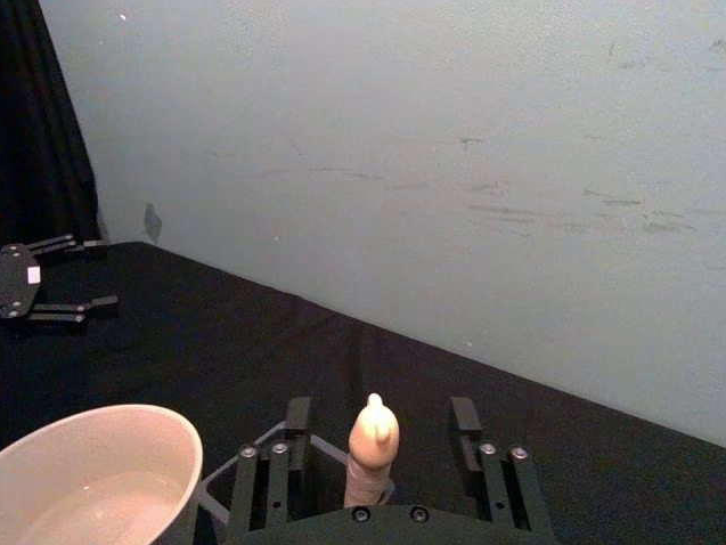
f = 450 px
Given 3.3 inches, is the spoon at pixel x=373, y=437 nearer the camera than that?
no
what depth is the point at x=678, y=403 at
14.3 inches
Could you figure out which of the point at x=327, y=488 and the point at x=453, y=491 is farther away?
the point at x=453, y=491
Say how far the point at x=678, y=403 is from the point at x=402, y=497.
9.4 inches
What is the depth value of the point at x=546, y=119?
14.0 inches
